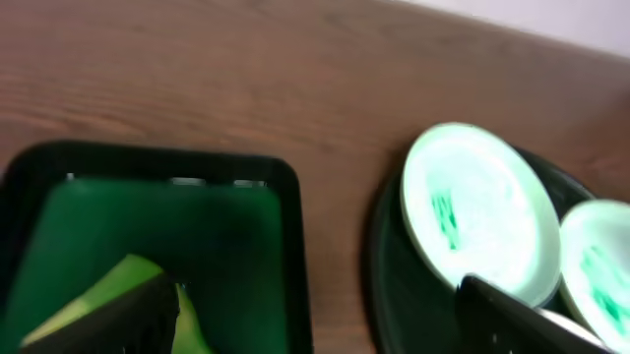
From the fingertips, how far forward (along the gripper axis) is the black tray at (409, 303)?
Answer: Estimated 4.8 in.
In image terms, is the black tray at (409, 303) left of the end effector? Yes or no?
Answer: No.
